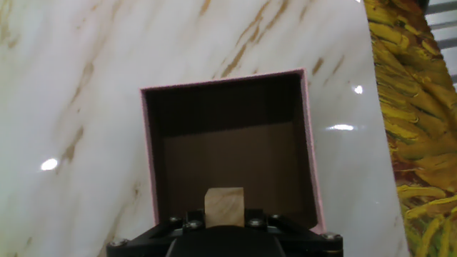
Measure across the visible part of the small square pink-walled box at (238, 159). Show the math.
True size ≈ 14.5 cm
Edge pixels: (150, 170), (313, 150)
Size in pixels = √((313 - 150)² + (170 - 150)²) = 164 px
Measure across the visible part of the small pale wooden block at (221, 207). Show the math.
True size ≈ 1.7 cm
Edge pixels: (205, 207), (243, 207)
Size in pixels = 243 - 205 = 38 px
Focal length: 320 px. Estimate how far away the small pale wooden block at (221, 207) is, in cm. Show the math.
Depth = focal length · true size / size in pixels = 320 · 1.7 / 38 = 14.3 cm
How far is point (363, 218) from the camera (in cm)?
34.6
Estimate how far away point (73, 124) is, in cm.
34.1
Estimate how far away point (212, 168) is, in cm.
34.1
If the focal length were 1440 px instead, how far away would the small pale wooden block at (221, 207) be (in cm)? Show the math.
Depth = focal length · true size / size in pixels = 1440 · 1.7 / 38 = 64.4 cm
